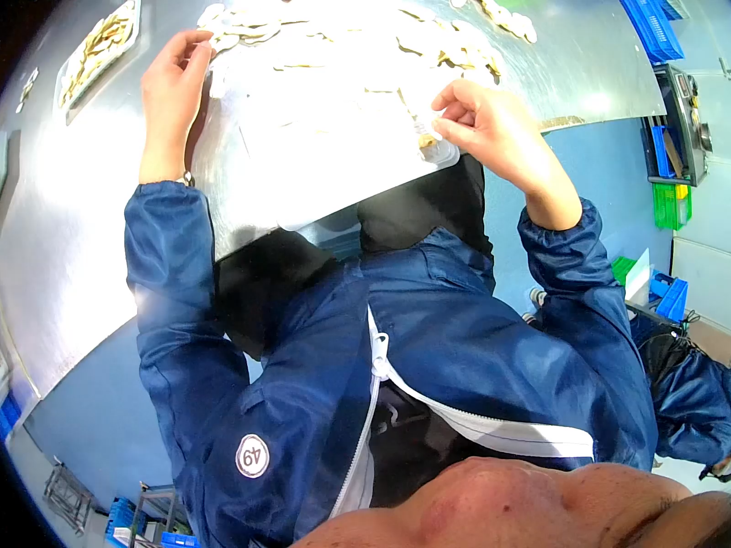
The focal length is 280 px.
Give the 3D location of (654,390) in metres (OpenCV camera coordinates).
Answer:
(0.851, 0.361, 0.438)

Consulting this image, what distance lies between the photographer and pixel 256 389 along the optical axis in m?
0.178

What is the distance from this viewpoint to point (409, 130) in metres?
0.286

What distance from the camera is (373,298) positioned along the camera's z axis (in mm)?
235

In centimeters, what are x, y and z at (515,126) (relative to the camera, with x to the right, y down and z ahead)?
(12.5, -12.9, 19.2)

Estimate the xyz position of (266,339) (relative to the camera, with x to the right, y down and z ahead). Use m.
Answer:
(-0.127, 0.081, 0.334)

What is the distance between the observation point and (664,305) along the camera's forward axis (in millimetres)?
849

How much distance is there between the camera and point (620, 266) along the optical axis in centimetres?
120.2

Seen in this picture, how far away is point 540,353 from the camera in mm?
153

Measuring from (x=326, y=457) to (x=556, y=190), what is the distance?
0.272m

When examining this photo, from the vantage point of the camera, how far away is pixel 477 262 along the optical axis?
16.41 inches

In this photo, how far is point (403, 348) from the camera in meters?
0.166

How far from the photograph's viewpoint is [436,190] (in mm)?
389
